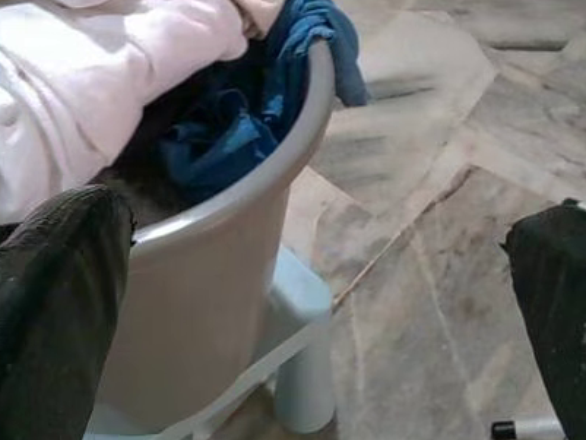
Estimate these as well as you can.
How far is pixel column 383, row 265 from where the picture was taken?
1035 mm
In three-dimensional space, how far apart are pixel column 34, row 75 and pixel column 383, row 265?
841 mm
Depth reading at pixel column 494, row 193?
1175 mm
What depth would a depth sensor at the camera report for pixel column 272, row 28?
408 mm
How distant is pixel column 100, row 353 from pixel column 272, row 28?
352 mm
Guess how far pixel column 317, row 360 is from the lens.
713 mm
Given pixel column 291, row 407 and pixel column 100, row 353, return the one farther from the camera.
pixel column 291, row 407
